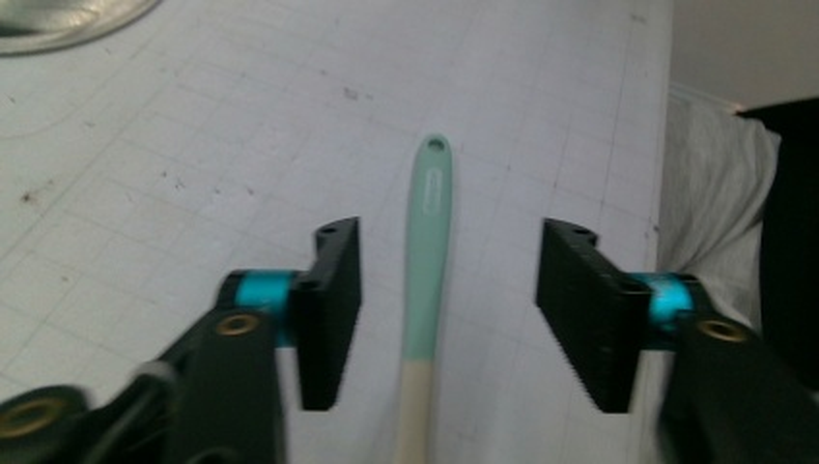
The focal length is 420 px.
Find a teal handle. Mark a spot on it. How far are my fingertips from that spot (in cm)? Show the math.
Where the fingertips would meet: pixel (445, 260), depth ≈ 11.4 cm
Teal handle: pixel (431, 188), depth ≈ 19.6 cm
Ahead = object depth - fingertip depth = 19.6 - 11.4 = 8.2 cm
Right of the fingertips ≈ 0.1 cm
Down from the fingertips ≈ -2.8 cm
Straight-line distance = sqrt(ahead^2 + right^2 + down^2) = sqrt(8.2^2 + 0.1^2 + (-2.8)^2) = 8.7 cm
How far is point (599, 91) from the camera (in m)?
0.240
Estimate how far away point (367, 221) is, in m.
0.186
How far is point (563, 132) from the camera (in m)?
0.222
